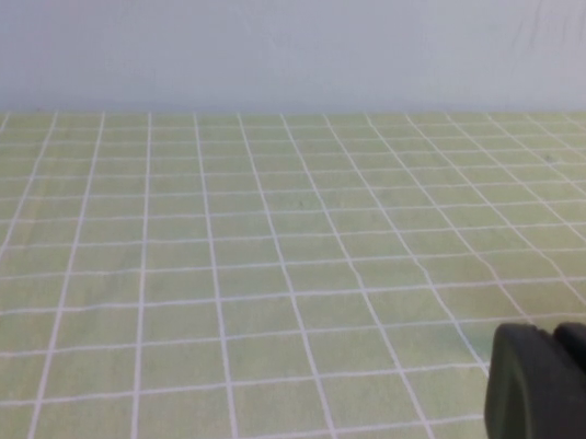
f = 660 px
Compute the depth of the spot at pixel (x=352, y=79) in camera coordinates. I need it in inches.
31.5 in
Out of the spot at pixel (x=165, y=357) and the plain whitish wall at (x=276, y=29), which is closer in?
the spot at pixel (x=165, y=357)
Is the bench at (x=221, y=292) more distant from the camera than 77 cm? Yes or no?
no
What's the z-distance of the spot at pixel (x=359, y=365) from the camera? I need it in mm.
402 mm
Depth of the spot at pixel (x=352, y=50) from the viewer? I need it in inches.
30.7 in
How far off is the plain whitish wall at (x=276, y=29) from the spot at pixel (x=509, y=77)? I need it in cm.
29.2 cm
